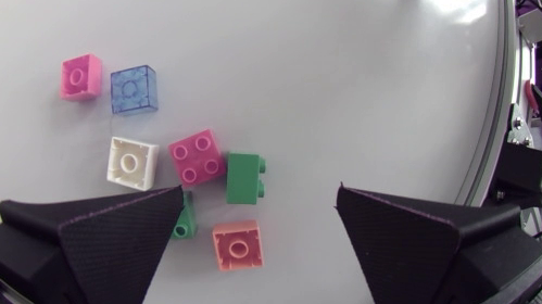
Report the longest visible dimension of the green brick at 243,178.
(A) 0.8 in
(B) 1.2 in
B
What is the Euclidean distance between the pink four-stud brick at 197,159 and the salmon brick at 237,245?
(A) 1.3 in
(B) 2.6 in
B
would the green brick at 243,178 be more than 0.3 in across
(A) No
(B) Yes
B
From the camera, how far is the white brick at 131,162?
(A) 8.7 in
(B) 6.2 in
B
